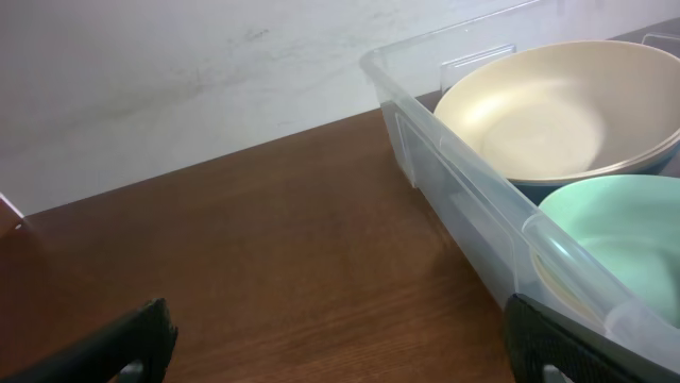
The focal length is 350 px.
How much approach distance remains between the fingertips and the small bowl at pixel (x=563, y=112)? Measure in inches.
11.6

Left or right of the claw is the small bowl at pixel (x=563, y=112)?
right

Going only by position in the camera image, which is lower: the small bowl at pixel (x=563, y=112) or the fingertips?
the fingertips

